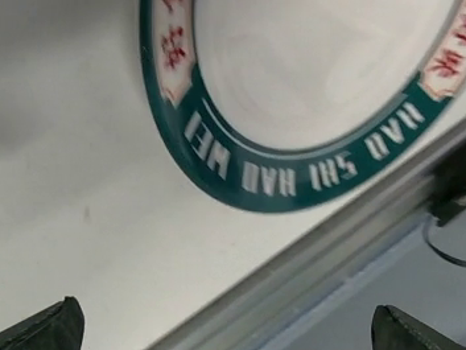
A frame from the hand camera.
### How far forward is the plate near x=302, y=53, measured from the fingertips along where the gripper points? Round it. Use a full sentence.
The forward offset of the plate from the gripper's fingertips along the gripper's axis is 13 centimeters.

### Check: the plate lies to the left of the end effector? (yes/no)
no

